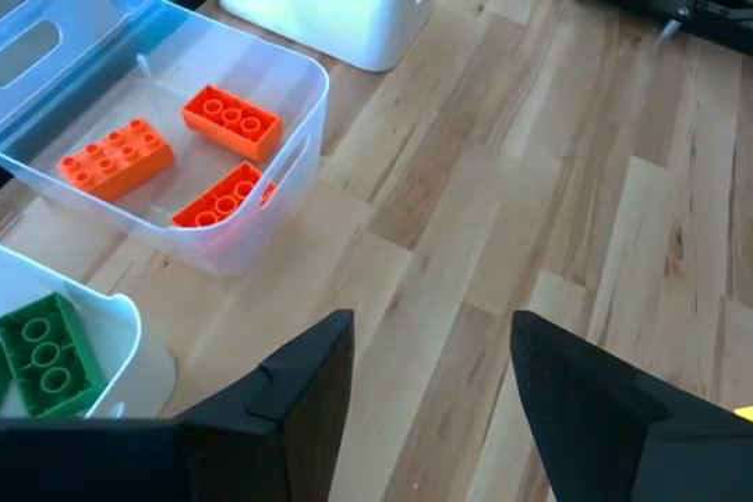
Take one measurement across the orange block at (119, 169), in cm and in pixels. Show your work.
True span: about 3.9 cm
Edges: (102, 138), (131, 189)
Span in pixels = sqrt((131 - 102)^2 + (189 - 138)^2) = 59 px
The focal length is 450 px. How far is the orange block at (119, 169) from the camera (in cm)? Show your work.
Depth = focal length * true span / span in pixels = 450 * 3.9 / 59 = 29.7 cm
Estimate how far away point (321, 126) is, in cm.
29.9
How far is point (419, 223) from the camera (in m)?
0.334
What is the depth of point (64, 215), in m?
0.306
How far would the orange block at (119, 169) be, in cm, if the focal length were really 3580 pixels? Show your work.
Depth = focal length * true span / span in pixels = 3580 * 3.9 / 59 = 236.6 cm
